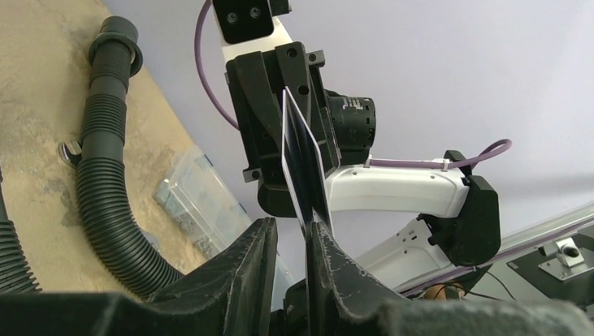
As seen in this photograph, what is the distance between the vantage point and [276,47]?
0.257 meters

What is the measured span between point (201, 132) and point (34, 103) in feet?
1.254

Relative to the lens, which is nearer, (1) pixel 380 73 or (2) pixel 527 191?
(1) pixel 380 73

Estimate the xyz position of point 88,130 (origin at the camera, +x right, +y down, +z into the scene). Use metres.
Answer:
(-0.240, -0.044, 0.408)

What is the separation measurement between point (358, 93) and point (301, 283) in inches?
15.30

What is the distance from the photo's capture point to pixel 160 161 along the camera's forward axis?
0.576m

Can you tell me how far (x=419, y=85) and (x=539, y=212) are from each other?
0.424 m

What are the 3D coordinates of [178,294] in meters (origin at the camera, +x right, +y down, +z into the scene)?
(-0.024, 0.026, 0.072)

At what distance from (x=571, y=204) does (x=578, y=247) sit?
0.100 m

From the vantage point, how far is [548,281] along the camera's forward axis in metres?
0.784

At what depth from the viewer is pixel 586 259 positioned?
76.8 centimetres

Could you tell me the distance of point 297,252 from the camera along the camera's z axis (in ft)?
2.870

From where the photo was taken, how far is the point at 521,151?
2.421ft

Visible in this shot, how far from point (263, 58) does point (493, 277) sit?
3.043 feet

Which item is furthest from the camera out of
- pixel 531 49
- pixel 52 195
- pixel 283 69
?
pixel 531 49

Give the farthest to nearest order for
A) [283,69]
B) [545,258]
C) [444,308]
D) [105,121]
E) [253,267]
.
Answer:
[545,258] → [105,121] → [283,69] → [253,267] → [444,308]

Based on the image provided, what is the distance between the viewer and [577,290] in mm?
715

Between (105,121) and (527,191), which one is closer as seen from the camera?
(105,121)

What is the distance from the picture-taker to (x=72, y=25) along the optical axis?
1.680 feet

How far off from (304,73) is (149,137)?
0.407 m

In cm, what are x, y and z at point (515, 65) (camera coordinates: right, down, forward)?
(43.2, -20.3, 67.4)

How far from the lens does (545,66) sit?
2.202ft

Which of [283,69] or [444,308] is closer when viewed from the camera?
[444,308]
